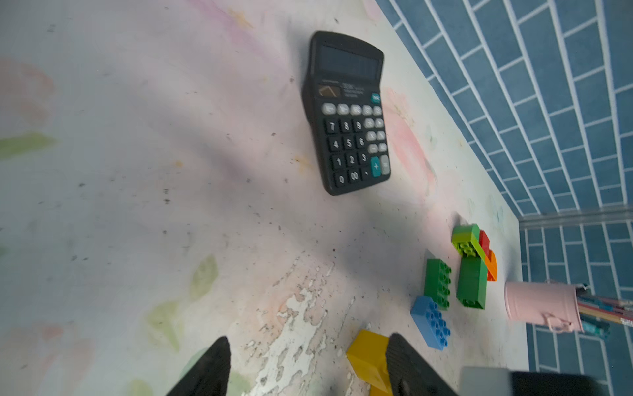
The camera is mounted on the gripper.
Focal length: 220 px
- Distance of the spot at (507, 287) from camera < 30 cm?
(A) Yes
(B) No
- B
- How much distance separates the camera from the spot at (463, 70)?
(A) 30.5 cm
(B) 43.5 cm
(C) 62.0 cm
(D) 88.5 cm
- B
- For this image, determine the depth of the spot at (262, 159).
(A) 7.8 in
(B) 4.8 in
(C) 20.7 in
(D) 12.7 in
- A
